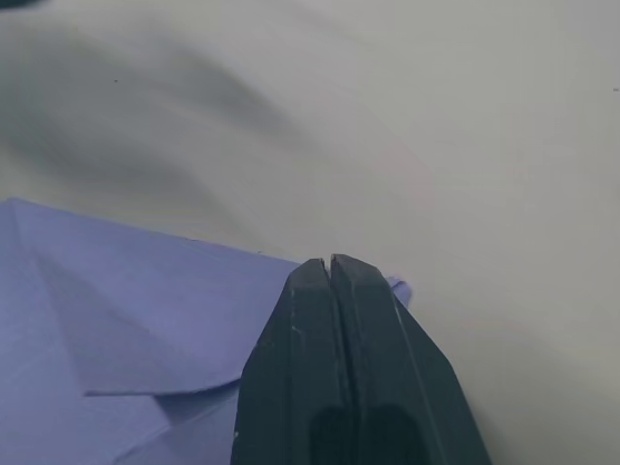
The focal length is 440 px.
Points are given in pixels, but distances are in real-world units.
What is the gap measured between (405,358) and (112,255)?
8.6 centimetres

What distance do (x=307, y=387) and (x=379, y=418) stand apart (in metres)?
0.01

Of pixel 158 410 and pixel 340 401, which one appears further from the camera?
pixel 158 410

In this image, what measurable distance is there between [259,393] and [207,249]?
0.06 m

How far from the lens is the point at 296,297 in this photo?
0.243ft

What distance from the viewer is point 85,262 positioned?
0.12 m

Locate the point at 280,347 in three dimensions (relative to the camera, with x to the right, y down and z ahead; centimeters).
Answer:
(-0.5, 1.7, 6.6)

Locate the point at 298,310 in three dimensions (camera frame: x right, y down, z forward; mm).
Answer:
(-2, 13, 71)

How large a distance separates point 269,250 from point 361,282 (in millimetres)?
59

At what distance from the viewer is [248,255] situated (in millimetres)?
115

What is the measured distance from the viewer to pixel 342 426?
6.0 cm

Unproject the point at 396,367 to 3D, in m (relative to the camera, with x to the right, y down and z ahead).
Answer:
(0.012, 0.019, 0.063)

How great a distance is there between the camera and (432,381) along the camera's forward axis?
62mm

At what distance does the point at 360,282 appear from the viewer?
0.246ft

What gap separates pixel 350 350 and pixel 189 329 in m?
0.05

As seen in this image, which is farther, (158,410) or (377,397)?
(158,410)

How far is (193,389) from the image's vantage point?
89 mm

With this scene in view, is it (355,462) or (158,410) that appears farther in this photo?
(158,410)

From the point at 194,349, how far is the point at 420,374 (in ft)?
0.18

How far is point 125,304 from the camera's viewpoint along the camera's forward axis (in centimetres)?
10.7

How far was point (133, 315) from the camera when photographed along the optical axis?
105 millimetres
